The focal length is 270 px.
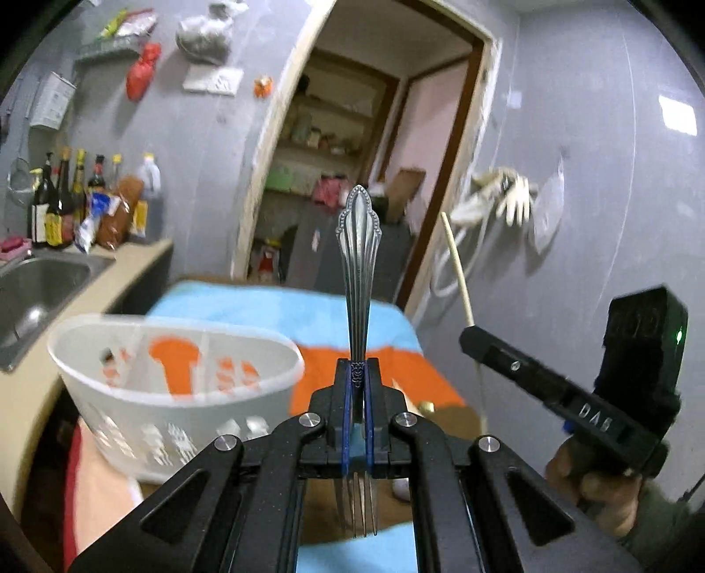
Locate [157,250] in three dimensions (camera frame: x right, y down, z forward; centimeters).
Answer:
(-52.9, -12.7, 58.1)

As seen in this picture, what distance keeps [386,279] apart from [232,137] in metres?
1.054

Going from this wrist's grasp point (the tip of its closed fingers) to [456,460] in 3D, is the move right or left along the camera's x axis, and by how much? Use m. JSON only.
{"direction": "right", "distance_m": 0.030}

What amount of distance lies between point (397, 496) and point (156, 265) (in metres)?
0.879

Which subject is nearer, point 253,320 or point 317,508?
point 317,508

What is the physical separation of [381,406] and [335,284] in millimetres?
1277

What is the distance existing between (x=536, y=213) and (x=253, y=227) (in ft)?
2.944

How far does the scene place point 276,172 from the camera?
1759 millimetres

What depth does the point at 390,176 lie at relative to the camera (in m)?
1.800

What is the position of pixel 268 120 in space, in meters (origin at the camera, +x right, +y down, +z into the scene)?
(-0.253, -0.521, 0.644)

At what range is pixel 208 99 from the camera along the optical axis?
1.773ft

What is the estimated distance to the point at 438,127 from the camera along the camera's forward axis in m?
1.300

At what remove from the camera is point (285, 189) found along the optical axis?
5.979 feet

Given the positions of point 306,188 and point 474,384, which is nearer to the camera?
point 474,384

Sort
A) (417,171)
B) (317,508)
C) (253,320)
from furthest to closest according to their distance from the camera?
(417,171), (253,320), (317,508)

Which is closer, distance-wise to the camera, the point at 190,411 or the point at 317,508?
the point at 190,411

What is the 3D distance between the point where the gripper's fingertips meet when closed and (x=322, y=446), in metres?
0.060

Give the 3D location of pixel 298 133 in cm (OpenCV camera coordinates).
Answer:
(-42.6, -125.4, 176.3)

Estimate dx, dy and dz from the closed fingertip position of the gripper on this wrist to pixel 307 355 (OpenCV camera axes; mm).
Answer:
(-70, 53, 271)

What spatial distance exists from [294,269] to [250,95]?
3.651 ft

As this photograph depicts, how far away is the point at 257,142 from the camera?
26.18 inches

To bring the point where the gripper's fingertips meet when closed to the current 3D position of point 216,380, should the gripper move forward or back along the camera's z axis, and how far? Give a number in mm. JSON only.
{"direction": "forward", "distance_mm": 61}

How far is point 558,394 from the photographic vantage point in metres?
0.096

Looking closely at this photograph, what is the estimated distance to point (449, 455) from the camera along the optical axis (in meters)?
0.061

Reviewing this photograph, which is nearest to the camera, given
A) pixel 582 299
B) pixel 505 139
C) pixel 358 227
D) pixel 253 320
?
pixel 358 227

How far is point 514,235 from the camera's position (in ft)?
2.700

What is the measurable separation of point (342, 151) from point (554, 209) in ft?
5.735
